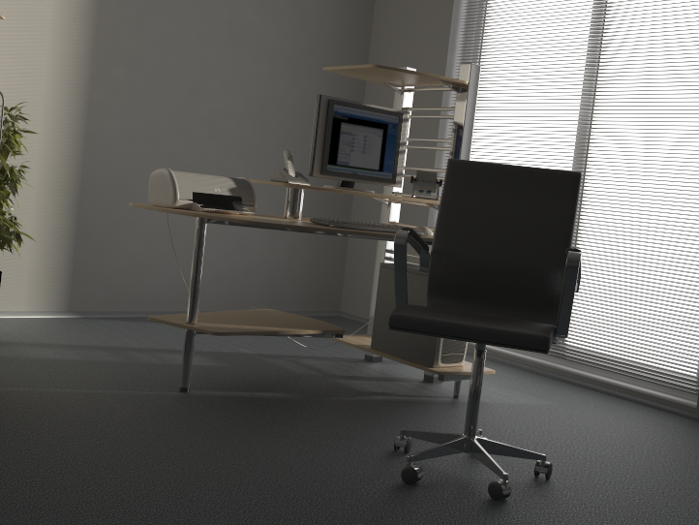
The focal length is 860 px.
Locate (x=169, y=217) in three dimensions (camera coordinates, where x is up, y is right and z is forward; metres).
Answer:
(0.27, -1.08, 5.28)

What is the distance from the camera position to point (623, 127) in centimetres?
459

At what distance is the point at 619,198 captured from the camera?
4.60 m

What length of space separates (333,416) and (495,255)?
946mm

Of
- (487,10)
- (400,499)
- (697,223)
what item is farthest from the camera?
(487,10)

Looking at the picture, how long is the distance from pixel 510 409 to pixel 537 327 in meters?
1.39

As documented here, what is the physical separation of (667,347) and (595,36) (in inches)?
67.9

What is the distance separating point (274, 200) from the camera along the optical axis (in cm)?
573

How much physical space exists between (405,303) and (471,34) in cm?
309

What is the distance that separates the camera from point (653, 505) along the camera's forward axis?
106 inches

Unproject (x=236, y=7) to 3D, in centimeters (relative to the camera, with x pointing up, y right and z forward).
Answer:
(159, -70, 537)

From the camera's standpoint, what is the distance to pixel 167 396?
136 inches

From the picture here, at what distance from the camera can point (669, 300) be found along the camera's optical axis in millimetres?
4213

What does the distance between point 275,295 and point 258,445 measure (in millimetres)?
2931

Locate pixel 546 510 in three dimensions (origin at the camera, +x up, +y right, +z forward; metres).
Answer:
(-0.75, 0.59, 2.55)

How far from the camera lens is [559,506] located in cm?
261

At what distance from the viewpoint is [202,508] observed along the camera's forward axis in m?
2.33

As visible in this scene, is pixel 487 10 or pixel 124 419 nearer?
pixel 124 419

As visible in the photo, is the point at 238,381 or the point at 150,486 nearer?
the point at 150,486

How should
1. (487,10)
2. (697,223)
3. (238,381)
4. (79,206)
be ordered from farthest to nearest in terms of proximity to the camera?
1. (487,10)
2. (79,206)
3. (697,223)
4. (238,381)

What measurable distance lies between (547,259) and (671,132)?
1.88m

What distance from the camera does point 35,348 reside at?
4.07 metres

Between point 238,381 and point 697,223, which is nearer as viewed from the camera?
point 238,381
